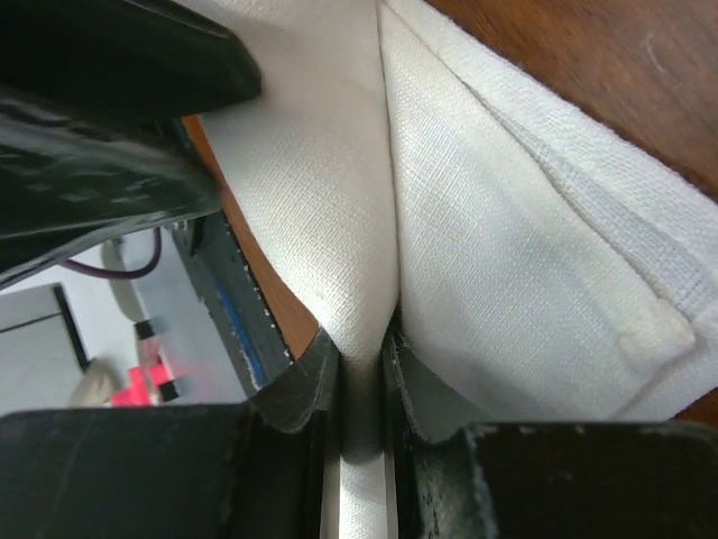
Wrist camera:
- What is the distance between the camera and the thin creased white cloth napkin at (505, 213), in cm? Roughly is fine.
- Roughly 10 cm from the viewpoint.
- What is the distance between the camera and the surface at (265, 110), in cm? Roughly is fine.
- Roughly 11 cm from the viewpoint.
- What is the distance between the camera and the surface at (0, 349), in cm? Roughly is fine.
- Roughly 189 cm from the viewpoint.
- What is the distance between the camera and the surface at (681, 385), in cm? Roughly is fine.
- Roughly 8 cm from the viewpoint.
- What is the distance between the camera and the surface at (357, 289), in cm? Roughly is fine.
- Roughly 11 cm from the viewpoint.
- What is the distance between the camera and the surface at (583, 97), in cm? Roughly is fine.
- Roughly 8 cm from the viewpoint.
